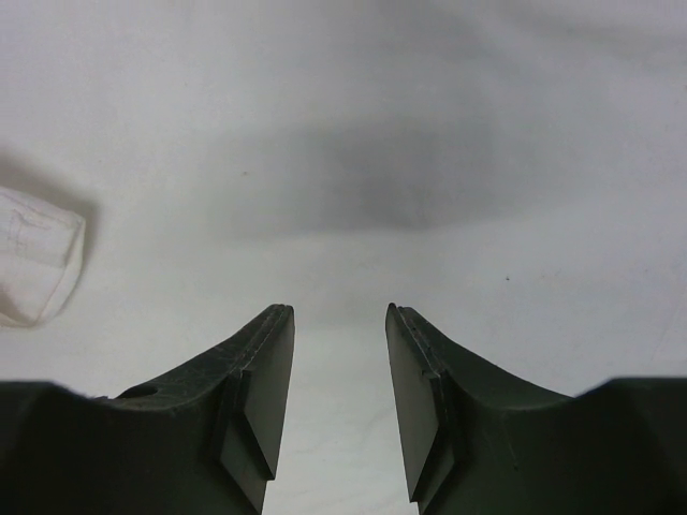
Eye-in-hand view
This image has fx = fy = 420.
**Question:** Current distance from fingertips to the cloth @ (41, 235)? A rough figure will do.
**Answer:** About 13 centimeters.

